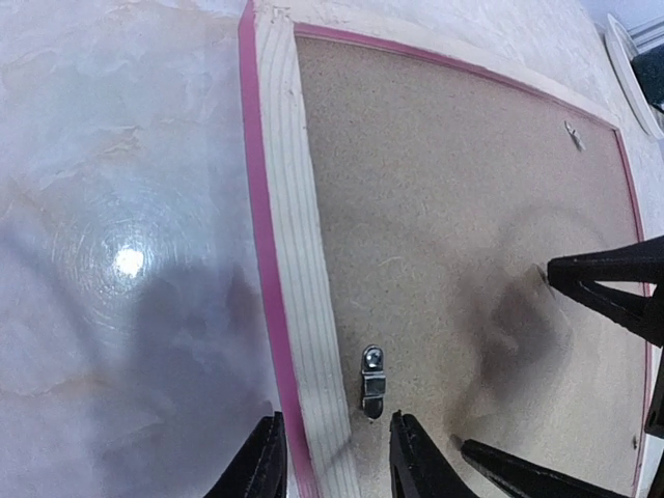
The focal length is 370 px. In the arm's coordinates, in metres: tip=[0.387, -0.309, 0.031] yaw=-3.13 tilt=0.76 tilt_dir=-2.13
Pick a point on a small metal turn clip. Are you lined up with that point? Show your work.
Small metal turn clip: at (370, 382)
Going straight down, the gripper lands at: (330, 427)
Offset right in the image ≈ 0.016 m
Offset up in the image ≈ 0.011 m
Image right, in the arm's axes = (cos(yaw), sin(yaw)) = (cos(-3.13), sin(-3.13)) = (-1.000, -0.012)
Image up, in the arm's axes = (-sin(yaw), cos(yaw)) = (0.012, -1.000)
Move = offset right × image right + offset up × image up = 0.016 × (-1.000, -0.012) + 0.011 × (0.012, -1.000) = (-0.016, -0.011) m
Target = tip + move = (0.387, -0.309) + (-0.016, -0.011) = (0.371, -0.320) m
Distance to move = √((-0.016)² + (-0.011)²) = 0.019 m
Lined up (within 0.02 m)? 0.019 < 0.02, so yes
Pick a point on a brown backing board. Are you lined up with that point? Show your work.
Brown backing board: at (468, 208)
Going straight down, the gripper lands at: (330, 427)
Offset right in the image ≈ 0.067 m
Offset up in the image ≈ 0.073 m
Image right, in the arm's axes = (cos(yaw), sin(yaw)) = (cos(-3.13), sin(-3.13)) = (-1.000, -0.012)
Image up, in the arm's axes = (-sin(yaw), cos(yaw)) = (0.012, -1.000)
Move = offset right × image right + offset up × image up = 0.067 × (-1.000, -0.012) + 0.073 × (0.012, -1.000) = (-0.066, -0.074) m
Target = tip + move = (0.387, -0.309) + (-0.066, -0.074) = (0.321, -0.383) m
Distance to move = √((-0.066)² + (-0.074)²) = 0.099 m
Lined up (within 0.02 m)? 0.099 ≥ 0.02, so no
